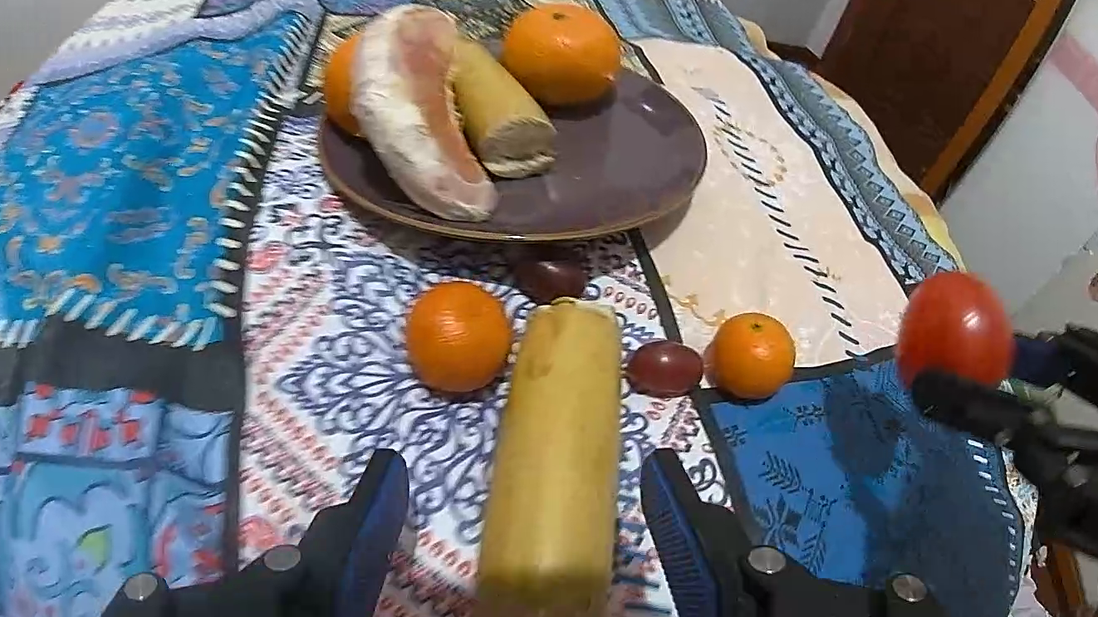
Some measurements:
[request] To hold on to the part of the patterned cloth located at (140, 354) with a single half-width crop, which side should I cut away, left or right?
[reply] right
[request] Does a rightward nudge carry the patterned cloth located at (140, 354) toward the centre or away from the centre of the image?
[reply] toward the centre
